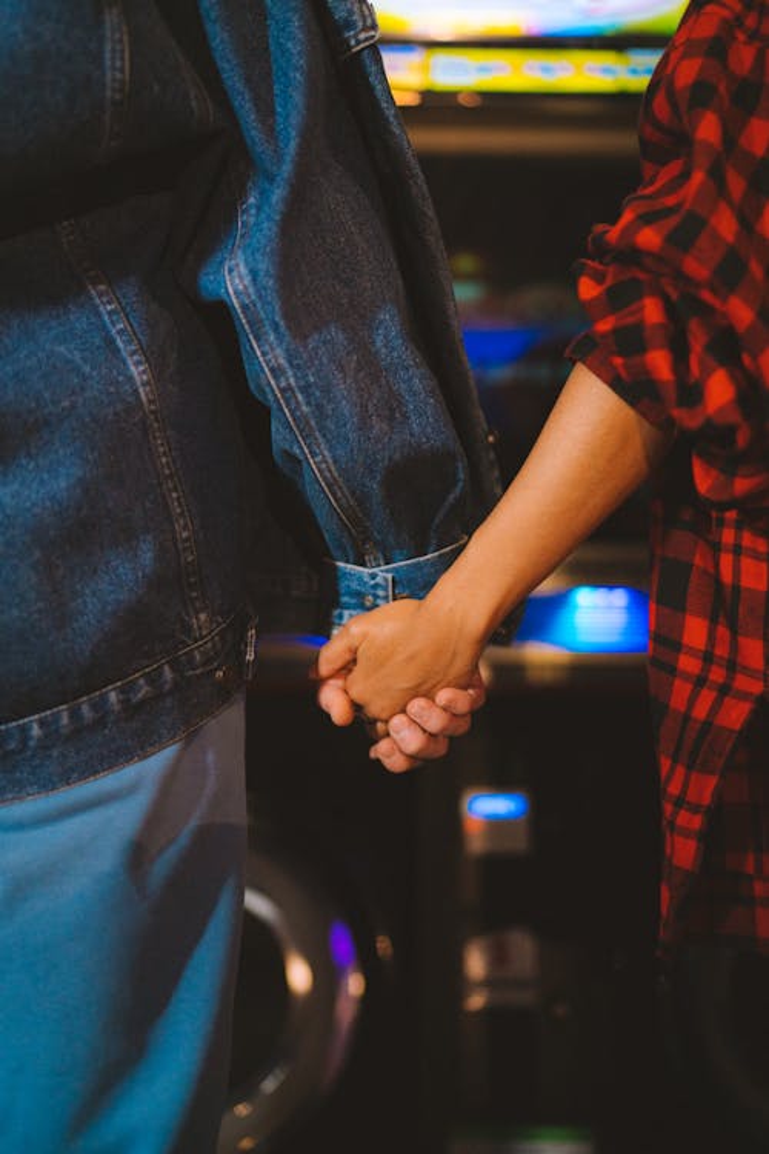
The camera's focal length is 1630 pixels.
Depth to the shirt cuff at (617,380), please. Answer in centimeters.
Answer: About 104.7 centimeters
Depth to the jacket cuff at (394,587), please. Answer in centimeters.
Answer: About 114.1 centimeters
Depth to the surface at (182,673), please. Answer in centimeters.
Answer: About 104.0 centimeters
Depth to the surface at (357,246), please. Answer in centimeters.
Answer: About 109.2 centimeters
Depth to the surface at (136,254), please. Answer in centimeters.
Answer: About 102.7 centimeters
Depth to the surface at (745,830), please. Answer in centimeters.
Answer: About 116.8 centimeters
